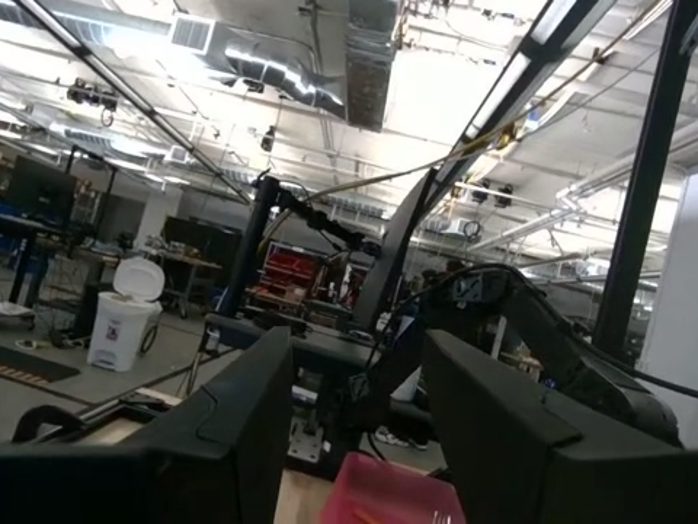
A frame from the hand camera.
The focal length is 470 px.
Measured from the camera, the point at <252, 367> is 8 cm away.
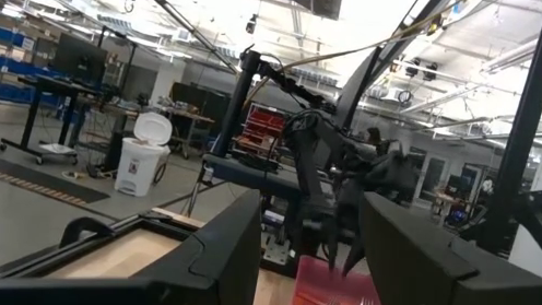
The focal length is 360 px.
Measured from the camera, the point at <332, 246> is 60 cm away.
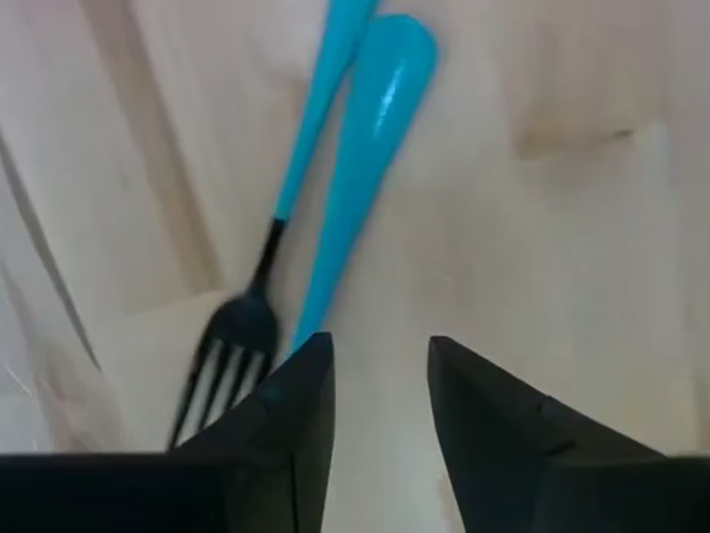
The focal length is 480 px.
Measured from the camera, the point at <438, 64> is 13 cm away.
